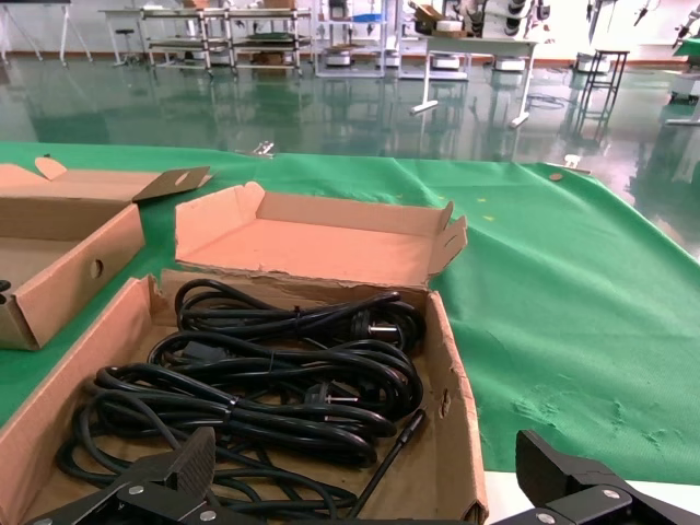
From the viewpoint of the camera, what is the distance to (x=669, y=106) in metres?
3.222

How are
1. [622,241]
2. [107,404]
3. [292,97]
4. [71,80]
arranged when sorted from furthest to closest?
[71,80] > [292,97] > [622,241] > [107,404]

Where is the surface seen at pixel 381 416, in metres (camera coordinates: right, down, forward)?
(0.019, 0.096, 0.271)

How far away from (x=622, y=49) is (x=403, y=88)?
5.287 feet

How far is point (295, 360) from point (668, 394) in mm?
263

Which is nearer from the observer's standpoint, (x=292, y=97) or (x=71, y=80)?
(x=292, y=97)

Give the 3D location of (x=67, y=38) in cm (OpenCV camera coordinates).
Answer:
(-290.3, -229.7, 432.2)

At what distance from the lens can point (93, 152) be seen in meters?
0.780

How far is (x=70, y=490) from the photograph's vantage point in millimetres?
237

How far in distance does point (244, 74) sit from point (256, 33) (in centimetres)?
39.1

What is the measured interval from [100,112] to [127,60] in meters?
1.619

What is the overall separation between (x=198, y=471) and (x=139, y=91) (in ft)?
14.207

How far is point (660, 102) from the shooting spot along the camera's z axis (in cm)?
328.1

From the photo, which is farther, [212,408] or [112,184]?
[112,184]

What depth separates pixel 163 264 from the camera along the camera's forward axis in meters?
0.448

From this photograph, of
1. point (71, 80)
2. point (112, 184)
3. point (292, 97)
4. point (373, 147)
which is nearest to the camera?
point (112, 184)

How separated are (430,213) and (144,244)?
1.062ft

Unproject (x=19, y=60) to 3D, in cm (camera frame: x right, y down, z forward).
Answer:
(-354.4, -216.5, 451.8)

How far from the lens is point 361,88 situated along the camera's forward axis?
12.043 feet

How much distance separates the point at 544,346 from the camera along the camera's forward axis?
34.0cm

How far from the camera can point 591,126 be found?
2.888 m

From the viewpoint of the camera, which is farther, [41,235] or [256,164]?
[256,164]

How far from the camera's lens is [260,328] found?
1.046ft
